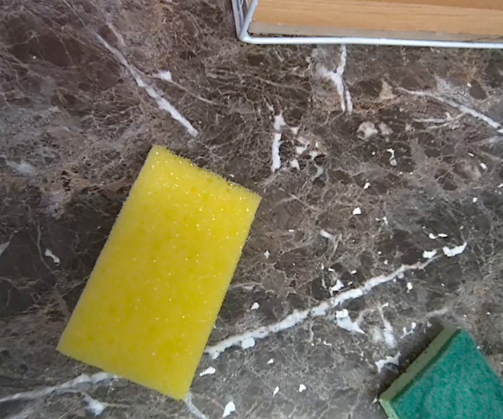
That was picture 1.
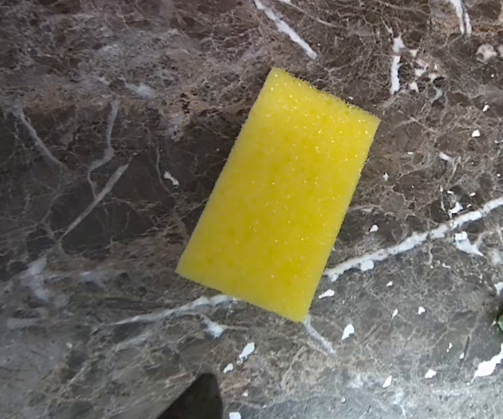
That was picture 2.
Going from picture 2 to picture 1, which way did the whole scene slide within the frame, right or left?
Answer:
Left
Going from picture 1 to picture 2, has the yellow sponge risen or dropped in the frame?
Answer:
Risen
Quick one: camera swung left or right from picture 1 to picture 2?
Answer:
Left
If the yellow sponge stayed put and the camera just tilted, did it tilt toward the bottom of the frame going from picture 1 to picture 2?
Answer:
Yes
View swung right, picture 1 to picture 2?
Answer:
No
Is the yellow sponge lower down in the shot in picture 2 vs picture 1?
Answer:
No
